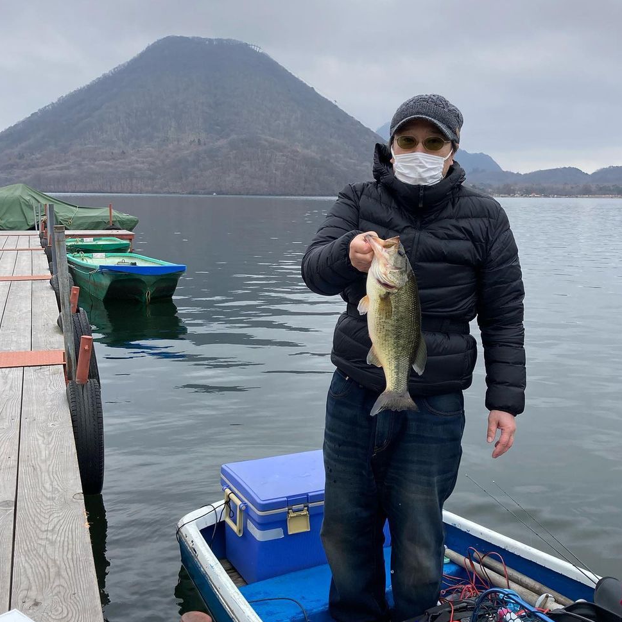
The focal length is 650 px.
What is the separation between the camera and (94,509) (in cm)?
748

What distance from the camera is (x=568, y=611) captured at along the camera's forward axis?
3656 millimetres

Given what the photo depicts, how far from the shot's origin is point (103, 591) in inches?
242

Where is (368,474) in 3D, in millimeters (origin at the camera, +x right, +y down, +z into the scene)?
(317, 898, 3579)

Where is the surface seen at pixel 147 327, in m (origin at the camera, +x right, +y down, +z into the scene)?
(-4.37, 0.45, 17.54)

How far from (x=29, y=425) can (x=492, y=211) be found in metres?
4.55

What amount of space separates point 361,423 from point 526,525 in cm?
503

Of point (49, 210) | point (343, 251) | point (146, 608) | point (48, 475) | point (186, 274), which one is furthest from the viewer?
point (186, 274)

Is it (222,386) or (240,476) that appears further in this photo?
(222,386)

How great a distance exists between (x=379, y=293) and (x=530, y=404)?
918 centimetres

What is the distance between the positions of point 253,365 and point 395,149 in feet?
34.8

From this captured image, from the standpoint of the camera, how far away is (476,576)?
5105 millimetres

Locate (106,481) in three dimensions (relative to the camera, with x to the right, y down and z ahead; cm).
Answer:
(-258, 215, 822)

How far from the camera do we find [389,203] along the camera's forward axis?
3.50 metres

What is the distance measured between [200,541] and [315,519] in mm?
903

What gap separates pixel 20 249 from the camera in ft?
65.5

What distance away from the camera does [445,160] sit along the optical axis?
336 cm

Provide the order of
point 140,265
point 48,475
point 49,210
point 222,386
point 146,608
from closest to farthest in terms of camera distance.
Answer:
point 48,475
point 146,608
point 49,210
point 222,386
point 140,265

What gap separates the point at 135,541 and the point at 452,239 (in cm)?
525

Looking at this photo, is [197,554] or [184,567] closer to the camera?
[197,554]

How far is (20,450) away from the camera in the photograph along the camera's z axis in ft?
17.6

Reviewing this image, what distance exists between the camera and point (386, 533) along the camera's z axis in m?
5.15

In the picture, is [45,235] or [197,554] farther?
[45,235]
